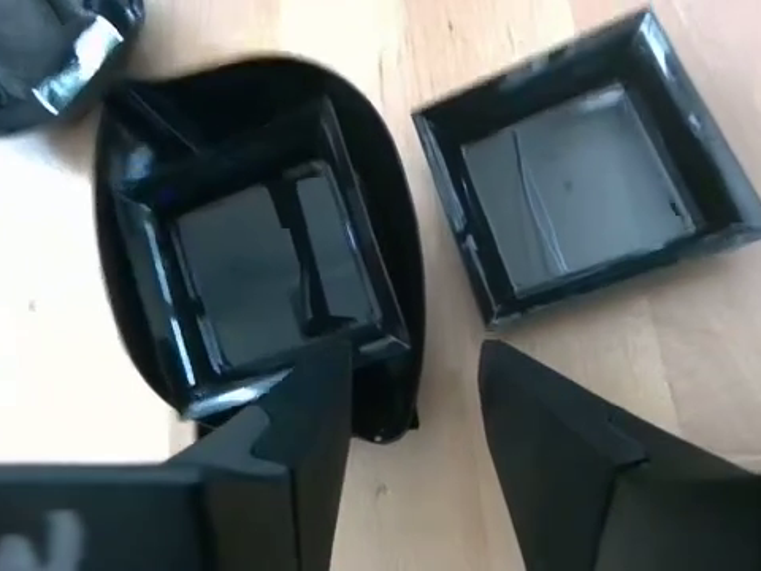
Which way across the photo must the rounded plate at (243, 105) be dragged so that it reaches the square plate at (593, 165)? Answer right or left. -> Right.
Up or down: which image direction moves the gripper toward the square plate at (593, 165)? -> Up.
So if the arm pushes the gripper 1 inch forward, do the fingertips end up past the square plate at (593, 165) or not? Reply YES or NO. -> NO.
